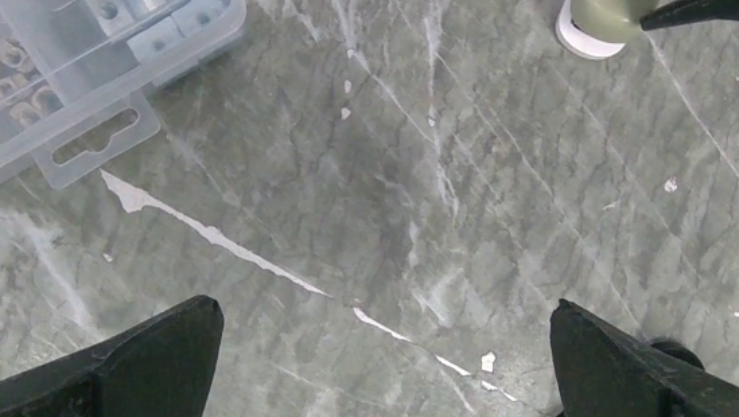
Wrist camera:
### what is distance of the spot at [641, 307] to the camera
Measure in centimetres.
25.0 cm

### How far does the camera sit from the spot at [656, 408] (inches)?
3.2 in

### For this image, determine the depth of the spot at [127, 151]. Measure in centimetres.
23.7 cm

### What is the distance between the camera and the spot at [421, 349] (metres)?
0.245 m

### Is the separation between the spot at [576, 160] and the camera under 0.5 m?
yes

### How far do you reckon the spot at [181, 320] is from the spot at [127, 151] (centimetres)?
13.3 cm

